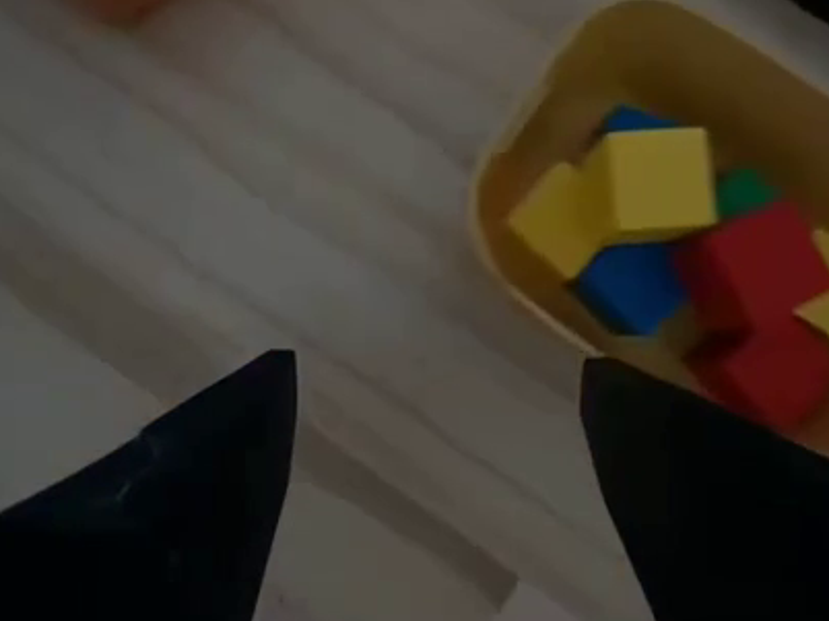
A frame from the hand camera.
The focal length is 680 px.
1. Which of the two, the red block seen at (751, 267) or the yellow bin seen at (650, 56), is farther from the gripper's fingertips right now?
the yellow bin
2. gripper needs to line up with the green block seen at (745, 194) — move left or right?
right
3. If the robot picked up the yellow bin seen at (650, 56), which way would it have to carry it in the image to reach the green block seen at (745, 194), down or up?
down
